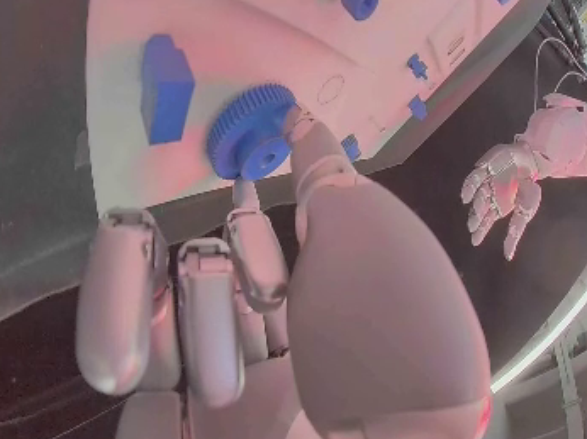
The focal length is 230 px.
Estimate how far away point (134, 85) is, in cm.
6.7
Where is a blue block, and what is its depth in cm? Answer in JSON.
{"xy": [163, 83], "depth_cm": 5.4}
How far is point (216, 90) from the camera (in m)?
0.098
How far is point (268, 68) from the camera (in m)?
0.108
